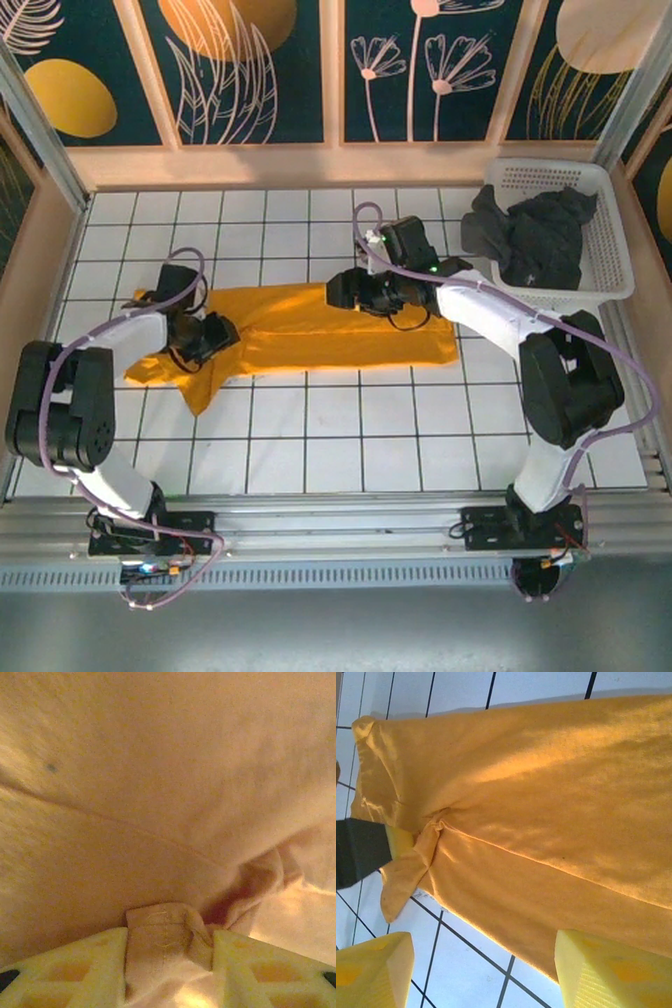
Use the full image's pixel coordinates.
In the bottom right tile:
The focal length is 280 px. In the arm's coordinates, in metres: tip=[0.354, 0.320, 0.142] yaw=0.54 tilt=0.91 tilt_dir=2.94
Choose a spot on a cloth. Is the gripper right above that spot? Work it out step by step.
Cloth: at (548, 791)
Where the gripper would land: (612, 905)
Error right in the picture: about -0.040 m
Error up in the picture: about 0.085 m
Picture right, in the arm's axes = (cos(yaw), sin(yaw)) = (cos(0.54), sin(0.54)) = (0.858, 0.514)
Picture up, in the arm's axes = (-sin(yaw), cos(yaw)) = (-0.514, 0.858)
Move = error right * picture right + error up * picture up = -0.040 * (0.858, 0.514) + 0.085 * (-0.514, 0.858) = (-0.078, 0.052) m
New position = tip + move = (0.354, 0.320) + (-0.078, 0.052) = (0.276, 0.372) m
Length of the move = sqrt((-0.078)^2 + 0.052^2) = 0.094 m
Lined up (within 0.02 m)? 0.094 >= 0.02, so no
